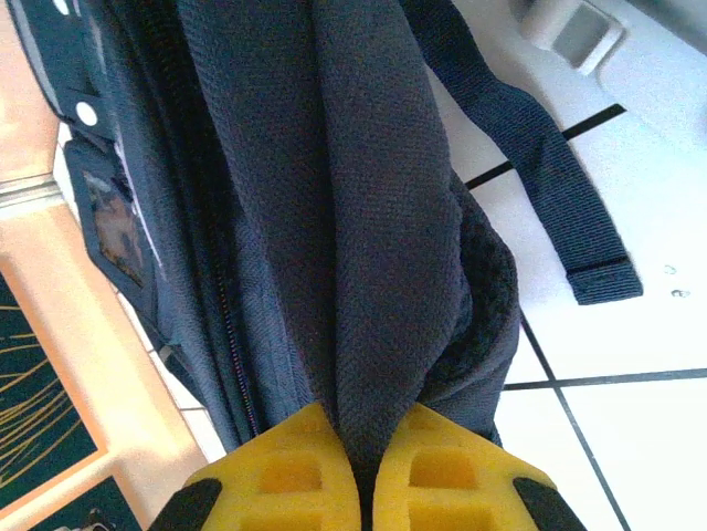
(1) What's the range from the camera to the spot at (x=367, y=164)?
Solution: 7.0cm.
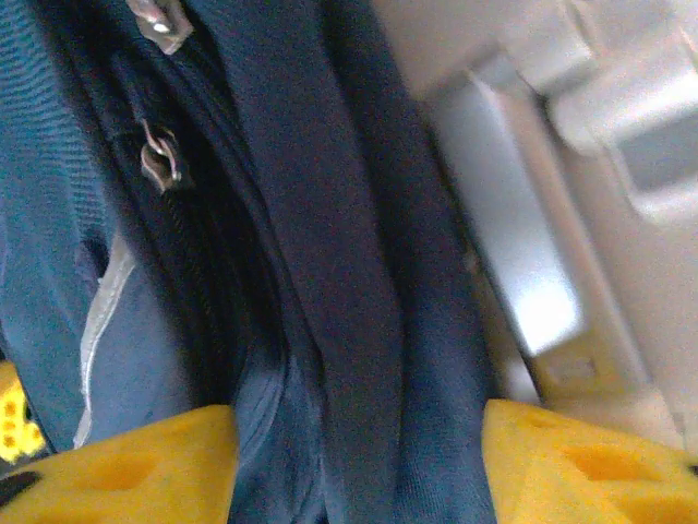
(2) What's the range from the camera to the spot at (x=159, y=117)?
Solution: 9.9cm.
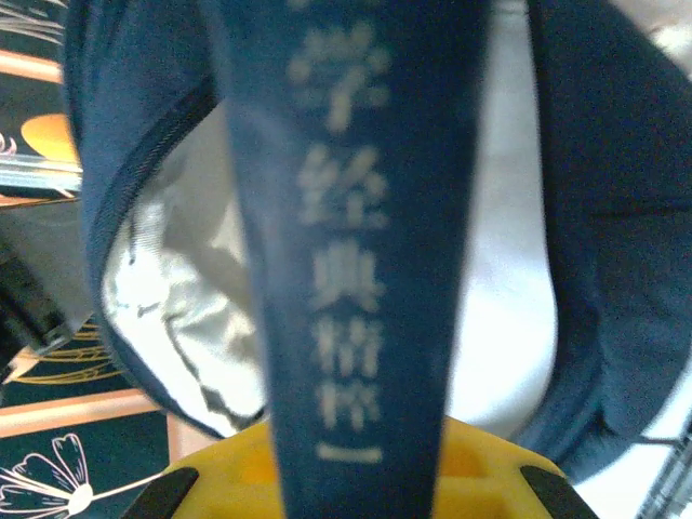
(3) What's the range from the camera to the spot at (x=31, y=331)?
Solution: 18.2cm.
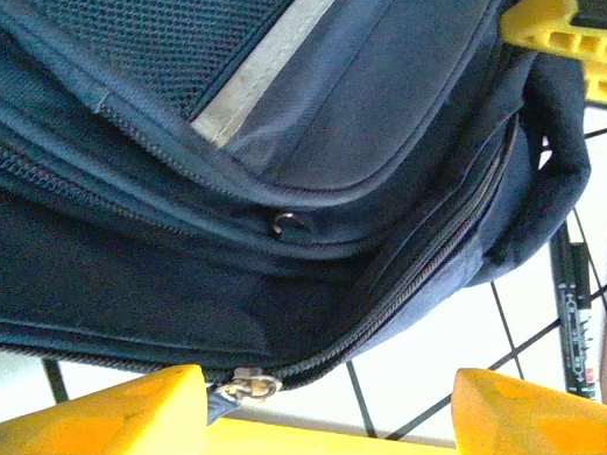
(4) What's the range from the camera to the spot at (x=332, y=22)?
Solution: 13.6cm.
